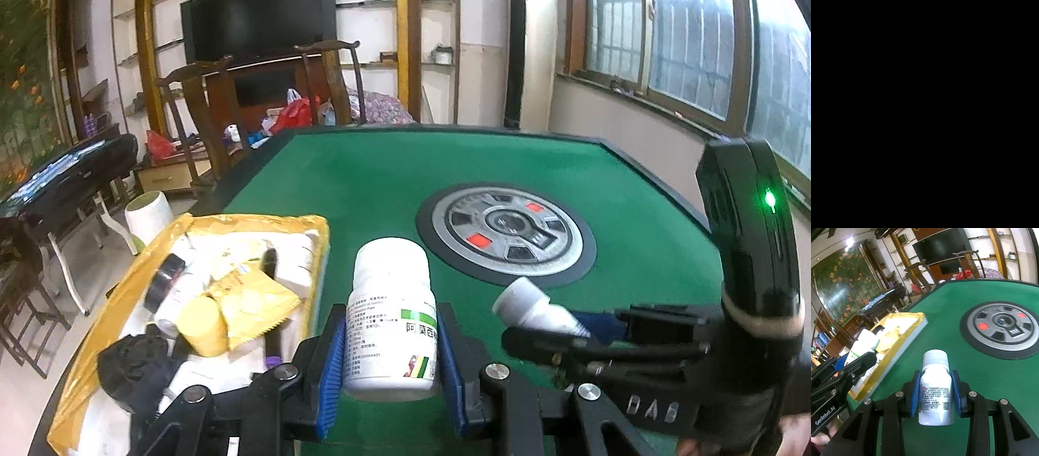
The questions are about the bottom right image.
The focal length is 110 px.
[request] Q: distance between the slim white bottle located at x=936, y=391 and pixel x=922, y=411?
[reply] 2.3 centimeters
[request] Does the camera see the slim white bottle located at x=936, y=391 from a shorter distance than pixel x=1000, y=336? True or false?
[reply] true
[request] pixel x=983, y=362 further from lens than pixel x=895, y=293
True or false?
[reply] false
[request] Along the viewing direction, how far away is pixel x=928, y=406?
[reply] 7.8 centimeters
[request] Between pixel x=922, y=411 and pixel x=898, y=341, which is at greater depth?
[reply] pixel x=898, y=341
